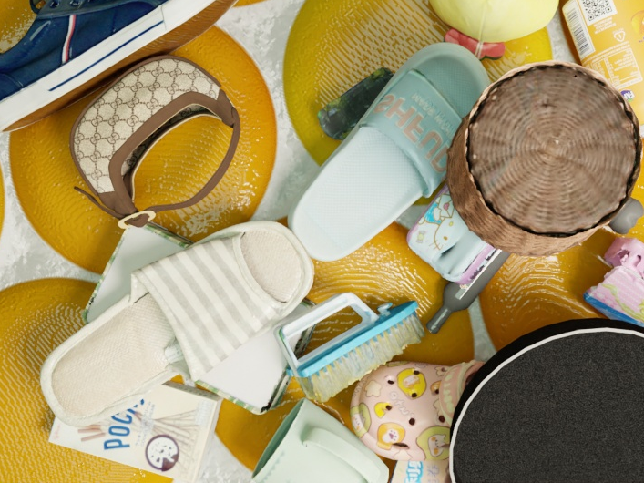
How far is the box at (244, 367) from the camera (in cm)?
80.2
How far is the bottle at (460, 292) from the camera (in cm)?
79.4
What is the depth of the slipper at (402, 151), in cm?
78.0
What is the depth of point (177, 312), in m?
0.73
